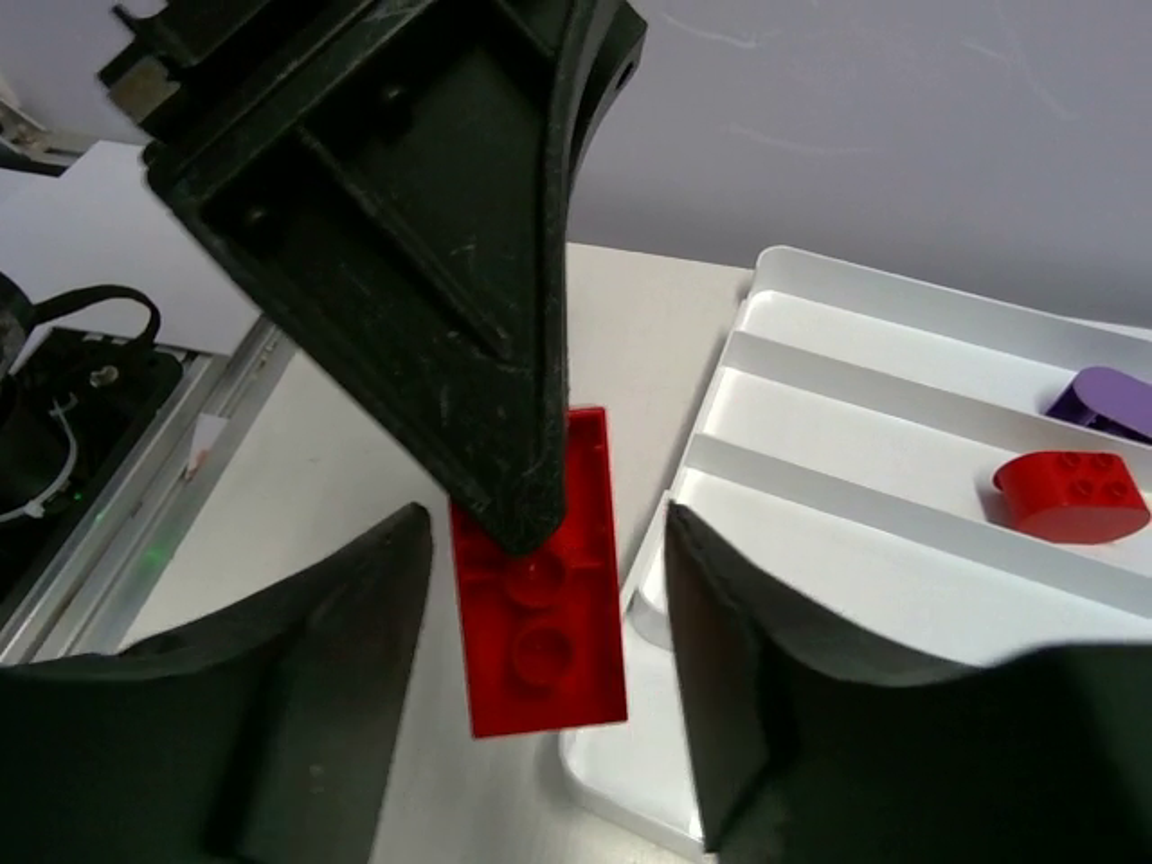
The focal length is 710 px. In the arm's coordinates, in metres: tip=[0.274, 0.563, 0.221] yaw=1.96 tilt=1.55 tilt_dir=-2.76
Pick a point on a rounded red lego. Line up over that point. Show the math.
Rounded red lego: at (1066, 495)
Where the gripper would land: (546, 520)
Error right in the picture ≈ 0.245 m
Error up in the picture ≈ 0.106 m
Picture right, in the arm's axes = (cos(yaw), sin(yaw)) = (cos(1.96), sin(1.96)) = (-0.379, 0.925)
Picture up, in the arm's axes = (-sin(yaw), cos(yaw)) = (-0.925, -0.379)
Move = error right × picture right + error up × picture up = 0.245 × (-0.379, 0.925) + 0.106 × (-0.925, -0.379) = (-0.191, 0.186) m
Target = tip + move = (0.274, 0.563) + (-0.191, 0.186) = (0.083, 0.749) m
Distance to move = √((-0.191)² + 0.186²) = 0.267 m
Lined up before moving (within 0.02 m)? 0.267 ≥ 0.02, so no
